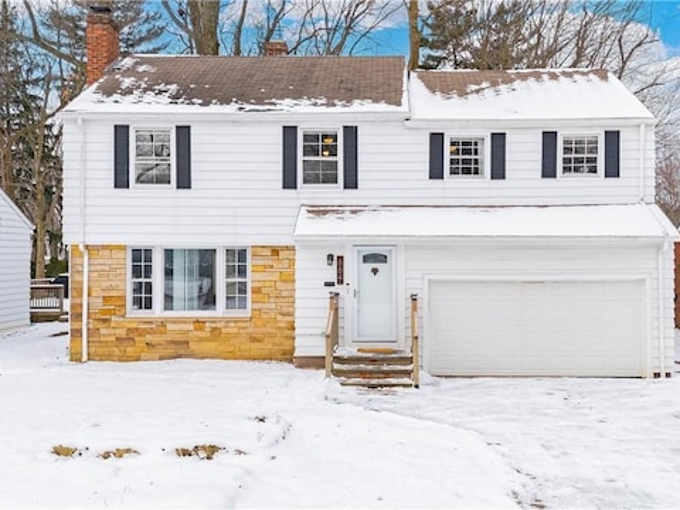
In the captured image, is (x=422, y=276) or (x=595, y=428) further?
(x=422, y=276)

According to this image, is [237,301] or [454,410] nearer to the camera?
[454,410]

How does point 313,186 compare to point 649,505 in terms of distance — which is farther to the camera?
point 313,186

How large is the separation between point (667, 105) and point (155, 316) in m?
25.2

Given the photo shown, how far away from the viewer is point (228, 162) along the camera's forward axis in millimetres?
14052

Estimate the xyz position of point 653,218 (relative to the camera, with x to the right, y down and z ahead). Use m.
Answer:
(6.53, -0.75, 12.97)

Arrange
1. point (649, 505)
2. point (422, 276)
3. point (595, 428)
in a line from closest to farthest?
point (649, 505) < point (595, 428) < point (422, 276)

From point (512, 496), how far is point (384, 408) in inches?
149

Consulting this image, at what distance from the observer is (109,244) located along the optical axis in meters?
14.2

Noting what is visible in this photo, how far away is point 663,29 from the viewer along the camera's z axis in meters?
25.3

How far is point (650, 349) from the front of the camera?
12850mm

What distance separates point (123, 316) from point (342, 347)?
4.84 m

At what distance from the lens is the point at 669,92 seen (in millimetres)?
28097

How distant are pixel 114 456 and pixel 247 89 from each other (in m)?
9.95

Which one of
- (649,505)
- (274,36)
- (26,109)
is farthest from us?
(26,109)

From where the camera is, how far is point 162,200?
14.1 metres

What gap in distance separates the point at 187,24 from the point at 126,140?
44.4 ft

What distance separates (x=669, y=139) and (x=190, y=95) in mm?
25844

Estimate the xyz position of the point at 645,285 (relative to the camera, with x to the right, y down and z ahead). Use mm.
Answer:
(6339, 633, 12956)

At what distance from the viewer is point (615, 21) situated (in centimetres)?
2560

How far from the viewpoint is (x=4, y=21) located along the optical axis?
74.3ft

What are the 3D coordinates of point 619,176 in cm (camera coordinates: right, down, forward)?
(610, -172, 1364)

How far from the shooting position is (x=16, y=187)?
1349 inches
